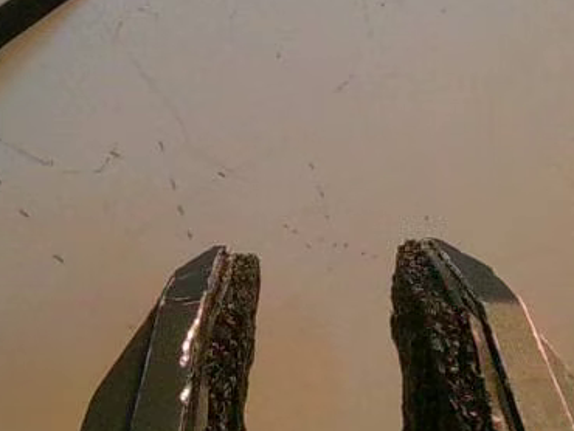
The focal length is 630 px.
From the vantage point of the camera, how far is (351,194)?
0.270 m

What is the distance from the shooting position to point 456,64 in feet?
0.925

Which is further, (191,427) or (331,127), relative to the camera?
(331,127)

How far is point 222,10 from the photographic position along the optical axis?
0.636 ft

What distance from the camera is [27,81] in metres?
0.163

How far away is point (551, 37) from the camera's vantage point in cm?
32.5

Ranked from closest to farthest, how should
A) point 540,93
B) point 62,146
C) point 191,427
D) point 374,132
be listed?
point 191,427, point 62,146, point 374,132, point 540,93

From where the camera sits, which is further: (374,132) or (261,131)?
(374,132)

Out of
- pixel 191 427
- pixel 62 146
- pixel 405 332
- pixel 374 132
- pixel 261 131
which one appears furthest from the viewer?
pixel 374 132

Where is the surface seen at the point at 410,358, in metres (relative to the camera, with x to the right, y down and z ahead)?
(0.018, 0.021, 0.093)

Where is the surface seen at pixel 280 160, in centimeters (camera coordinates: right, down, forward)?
(-0.3, -2.1, 23.5)

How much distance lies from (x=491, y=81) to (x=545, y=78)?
0.168ft

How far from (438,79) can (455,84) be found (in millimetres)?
13

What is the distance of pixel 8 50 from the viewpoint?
15.6 cm

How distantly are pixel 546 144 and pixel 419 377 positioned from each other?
0.315 m

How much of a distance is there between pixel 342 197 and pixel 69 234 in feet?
0.392

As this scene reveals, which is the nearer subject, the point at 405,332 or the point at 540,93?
the point at 405,332

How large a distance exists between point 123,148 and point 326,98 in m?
0.084

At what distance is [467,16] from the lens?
0.273m

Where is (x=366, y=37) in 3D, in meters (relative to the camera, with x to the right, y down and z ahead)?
(0.030, -0.068, 0.240)

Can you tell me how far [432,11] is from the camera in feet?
0.845

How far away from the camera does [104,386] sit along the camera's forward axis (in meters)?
0.078
